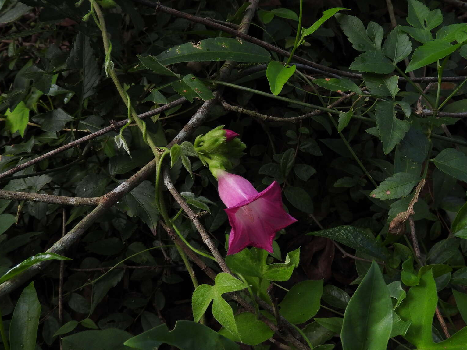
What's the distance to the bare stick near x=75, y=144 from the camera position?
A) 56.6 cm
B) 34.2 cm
B
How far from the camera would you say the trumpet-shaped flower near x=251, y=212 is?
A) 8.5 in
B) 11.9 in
B
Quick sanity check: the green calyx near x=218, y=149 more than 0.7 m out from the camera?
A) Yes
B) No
B
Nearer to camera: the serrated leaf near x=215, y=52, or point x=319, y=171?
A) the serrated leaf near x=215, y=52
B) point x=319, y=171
A
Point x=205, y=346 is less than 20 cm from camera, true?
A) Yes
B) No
B
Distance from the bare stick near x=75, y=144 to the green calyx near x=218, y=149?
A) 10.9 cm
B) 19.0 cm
A
